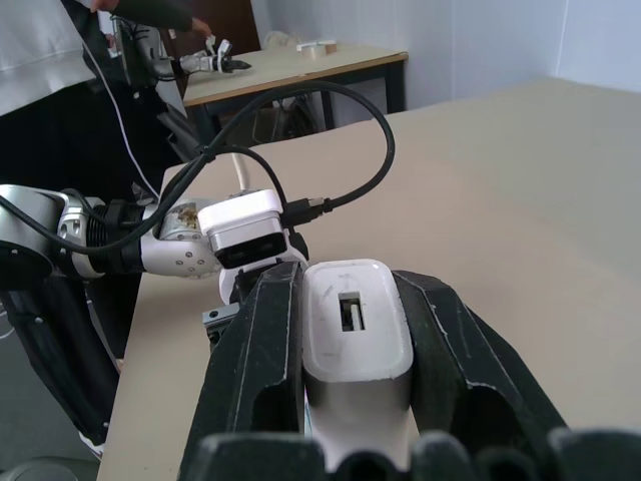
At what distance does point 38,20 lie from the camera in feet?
2.843

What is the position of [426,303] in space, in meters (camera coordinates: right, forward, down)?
(0.021, 0.075, 0.012)

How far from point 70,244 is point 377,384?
28.6 centimetres

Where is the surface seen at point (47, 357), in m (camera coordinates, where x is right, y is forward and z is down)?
(-0.563, 0.823, 0.246)

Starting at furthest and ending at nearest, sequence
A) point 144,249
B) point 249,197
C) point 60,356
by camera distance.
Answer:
point 60,356
point 144,249
point 249,197

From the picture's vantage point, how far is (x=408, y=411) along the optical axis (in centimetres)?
8.1

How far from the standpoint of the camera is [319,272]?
92 millimetres

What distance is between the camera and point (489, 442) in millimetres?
61

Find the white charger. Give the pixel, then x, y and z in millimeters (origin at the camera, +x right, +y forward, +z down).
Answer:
(357,331), at (8, 79, 18)

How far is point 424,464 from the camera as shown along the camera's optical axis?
49 millimetres

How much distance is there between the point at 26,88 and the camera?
83.8cm

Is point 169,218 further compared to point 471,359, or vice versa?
point 169,218

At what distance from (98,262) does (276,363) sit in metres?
0.303

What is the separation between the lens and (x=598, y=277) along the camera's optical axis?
1.047 feet

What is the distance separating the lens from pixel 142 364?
314mm

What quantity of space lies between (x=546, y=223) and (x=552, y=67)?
0.571 metres

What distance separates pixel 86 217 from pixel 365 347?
0.299m

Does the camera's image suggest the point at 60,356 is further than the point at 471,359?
Yes
